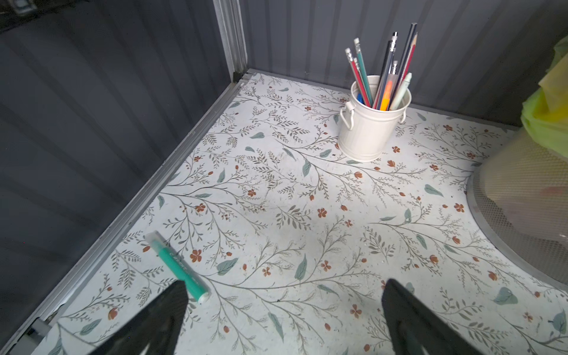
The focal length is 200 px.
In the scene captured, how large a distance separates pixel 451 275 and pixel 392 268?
8.1cm

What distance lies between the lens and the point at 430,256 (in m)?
0.30

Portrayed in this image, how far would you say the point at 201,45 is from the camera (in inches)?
18.23

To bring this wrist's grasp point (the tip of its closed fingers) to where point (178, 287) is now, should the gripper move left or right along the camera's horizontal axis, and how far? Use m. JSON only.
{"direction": "left", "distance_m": 0.047}

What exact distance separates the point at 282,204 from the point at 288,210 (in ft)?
0.05

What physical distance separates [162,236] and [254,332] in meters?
0.19

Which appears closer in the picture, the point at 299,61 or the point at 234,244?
the point at 234,244

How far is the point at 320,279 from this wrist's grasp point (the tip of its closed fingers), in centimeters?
21.2

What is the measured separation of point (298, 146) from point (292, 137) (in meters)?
0.03

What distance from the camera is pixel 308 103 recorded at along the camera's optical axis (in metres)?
0.49

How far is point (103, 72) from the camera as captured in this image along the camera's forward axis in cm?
30.0

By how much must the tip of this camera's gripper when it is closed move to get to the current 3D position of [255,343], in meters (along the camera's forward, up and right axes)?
(0.150, -0.142, -0.035)

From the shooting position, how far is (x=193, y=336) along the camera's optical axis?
249mm

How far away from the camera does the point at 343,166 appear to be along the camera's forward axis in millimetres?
389

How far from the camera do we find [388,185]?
365 mm

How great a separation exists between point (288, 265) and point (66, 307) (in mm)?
303

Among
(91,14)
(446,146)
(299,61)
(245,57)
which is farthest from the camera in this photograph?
(245,57)

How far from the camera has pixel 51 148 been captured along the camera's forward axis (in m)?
0.27

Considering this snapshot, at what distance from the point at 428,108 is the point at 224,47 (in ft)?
1.77

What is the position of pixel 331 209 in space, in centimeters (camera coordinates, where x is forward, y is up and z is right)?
(34.1, -5.1, 8.1)

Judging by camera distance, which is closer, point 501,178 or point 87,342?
point 87,342

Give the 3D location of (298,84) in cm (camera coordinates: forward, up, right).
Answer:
(53.4, 23.2, 4.0)

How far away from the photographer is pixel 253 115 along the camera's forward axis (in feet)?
1.54

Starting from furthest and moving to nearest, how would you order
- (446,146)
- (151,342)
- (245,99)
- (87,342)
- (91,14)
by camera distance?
1. (245,99)
2. (446,146)
3. (91,14)
4. (87,342)
5. (151,342)

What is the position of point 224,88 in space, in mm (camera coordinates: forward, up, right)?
(576, 240, -173)

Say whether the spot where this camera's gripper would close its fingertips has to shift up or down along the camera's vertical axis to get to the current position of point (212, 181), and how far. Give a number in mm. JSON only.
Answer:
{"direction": "up", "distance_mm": 43}

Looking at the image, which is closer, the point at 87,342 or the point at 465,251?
the point at 87,342
